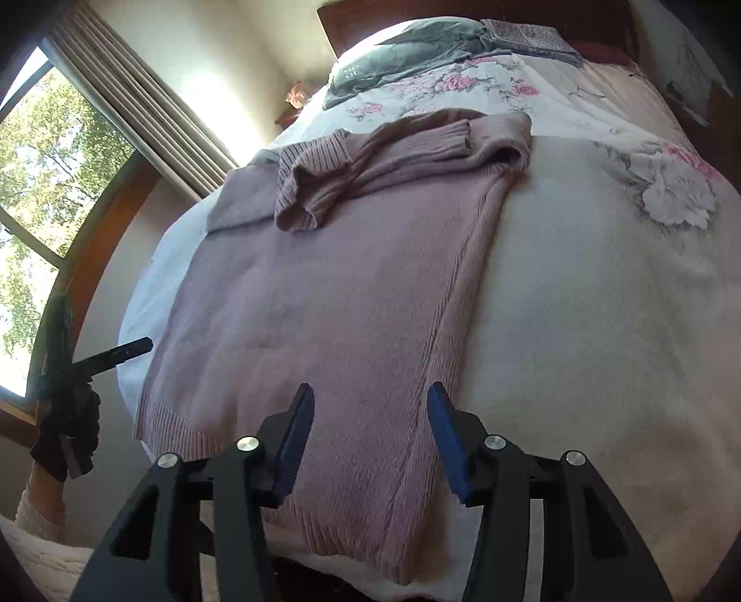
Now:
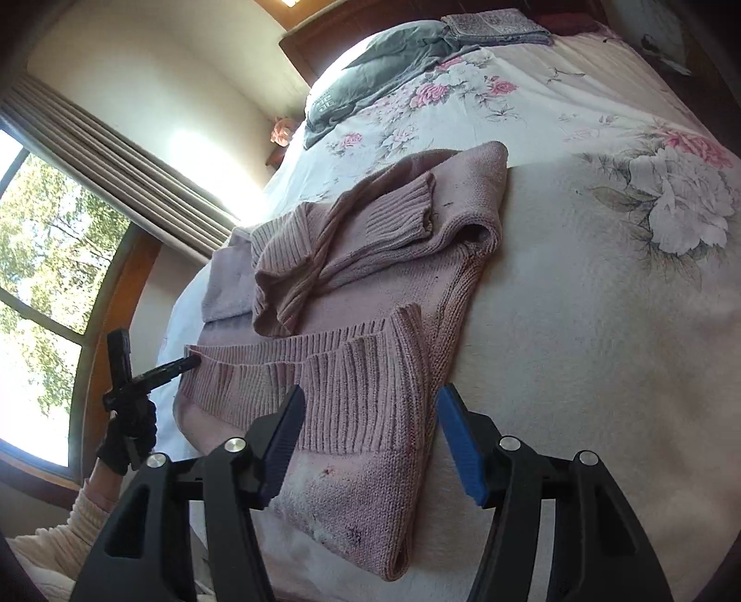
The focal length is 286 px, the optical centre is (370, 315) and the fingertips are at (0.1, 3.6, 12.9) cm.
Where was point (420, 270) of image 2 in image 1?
[455, 180]
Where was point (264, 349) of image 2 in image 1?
[279, 247]
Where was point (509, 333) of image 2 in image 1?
[536, 225]
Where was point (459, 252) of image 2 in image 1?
[493, 169]
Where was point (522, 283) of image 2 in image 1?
[546, 195]
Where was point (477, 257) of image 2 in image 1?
[509, 173]
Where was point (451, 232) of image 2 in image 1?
[490, 151]
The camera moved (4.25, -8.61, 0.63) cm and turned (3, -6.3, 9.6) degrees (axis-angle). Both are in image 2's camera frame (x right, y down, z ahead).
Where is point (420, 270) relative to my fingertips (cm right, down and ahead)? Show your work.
Same point in image 1: (455, 180)
Lens distortion: too large to triangulate
Depth ≈ 21.2 cm
Right of the camera = (x - centre x) · depth / focal length = (420 - 370) · 21.2 / 286 = 3.7 cm
Down from the camera = (y - centre y) · depth / focal length = (270 - 315) · 21.2 / 286 = -3.3 cm
From the fingertips = (right, down, depth) - fingertips = (3.7, -3.3, 21.2) - (0.1, 3.6, 12.9) = (3.6, -6.9, 8.3) cm
Between the fingers? no
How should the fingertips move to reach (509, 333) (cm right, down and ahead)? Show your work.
Same point in image 1: (536, 225)
Lens distortion: too large to triangulate
Depth ≈ 14.8 cm
Right of the camera ≈ 7.9 cm
Down from the camera ≈ 1.0 cm
From the fingertips = (right, down, depth) - fingertips = (7.9, 1.0, 14.8) - (0.1, 3.6, 12.9) = (7.8, -2.6, 1.9) cm
Between the fingers? no
